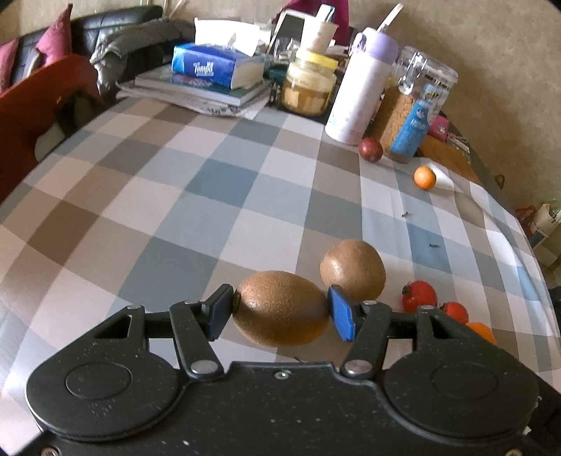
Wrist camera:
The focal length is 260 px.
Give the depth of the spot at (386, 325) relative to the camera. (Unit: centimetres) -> 8.1 centimetres, roughly.
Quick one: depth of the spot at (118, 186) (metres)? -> The spot at (118, 186) sits about 0.237 metres away.
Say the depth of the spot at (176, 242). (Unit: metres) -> The depth is 0.214 metres.
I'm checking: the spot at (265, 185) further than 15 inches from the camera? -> no
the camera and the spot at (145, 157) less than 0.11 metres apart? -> no
